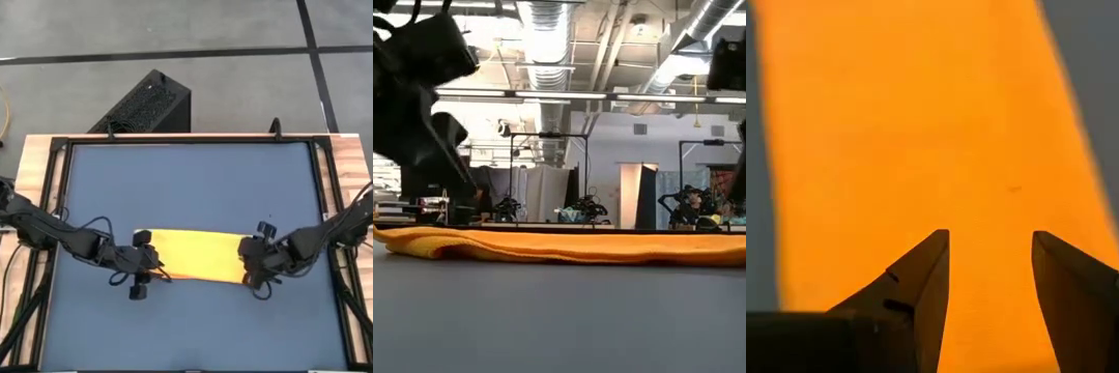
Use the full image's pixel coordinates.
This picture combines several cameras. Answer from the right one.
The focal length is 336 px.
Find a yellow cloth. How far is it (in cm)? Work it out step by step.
Location: (924, 145)
Opposite edges: (775, 198), (1095, 168)
Size in the image = √((1095 − 775)² + (198 − 168)²) = 321 px
Real size ≈ 16.3 cm
Depth = focal length × real size / size in the image = 336 × 16.3 / 321 = 17.1 cm
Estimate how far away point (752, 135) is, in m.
0.170
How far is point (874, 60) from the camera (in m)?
0.186
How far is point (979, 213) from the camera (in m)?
0.166
